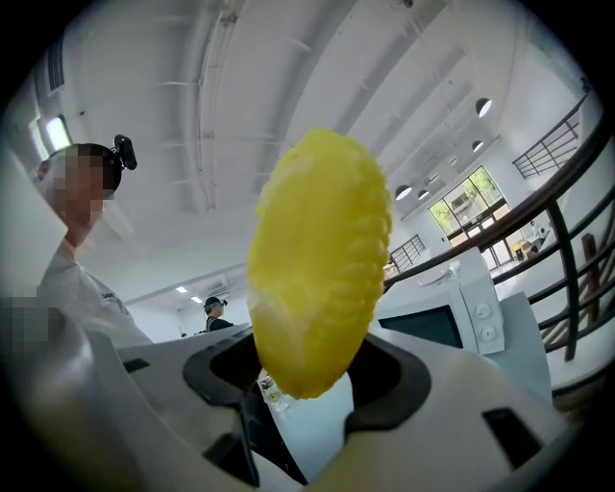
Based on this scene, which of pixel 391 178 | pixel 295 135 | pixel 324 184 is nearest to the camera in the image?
pixel 324 184

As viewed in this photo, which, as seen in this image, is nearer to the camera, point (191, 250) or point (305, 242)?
point (305, 242)

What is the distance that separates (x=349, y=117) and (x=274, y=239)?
3688mm

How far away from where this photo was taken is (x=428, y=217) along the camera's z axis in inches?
207.55

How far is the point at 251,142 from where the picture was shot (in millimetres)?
1936

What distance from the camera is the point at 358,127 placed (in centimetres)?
262.2

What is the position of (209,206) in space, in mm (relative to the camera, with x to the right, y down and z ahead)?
(-1810, -833, 2352)

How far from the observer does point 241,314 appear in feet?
17.074

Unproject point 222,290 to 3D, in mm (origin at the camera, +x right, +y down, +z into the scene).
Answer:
(-3554, 1668, 5491)

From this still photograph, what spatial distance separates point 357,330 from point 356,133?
13.294 feet

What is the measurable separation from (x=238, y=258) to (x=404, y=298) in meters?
2.994

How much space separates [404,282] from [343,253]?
728mm

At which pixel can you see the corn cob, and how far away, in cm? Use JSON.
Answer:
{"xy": [322, 265], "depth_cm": 5.9}

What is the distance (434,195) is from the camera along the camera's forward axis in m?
4.649

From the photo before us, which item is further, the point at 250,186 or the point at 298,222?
the point at 250,186

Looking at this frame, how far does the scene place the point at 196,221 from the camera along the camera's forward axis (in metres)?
2.443

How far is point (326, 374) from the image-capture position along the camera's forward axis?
0.206 ft

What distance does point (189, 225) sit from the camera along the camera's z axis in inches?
93.70
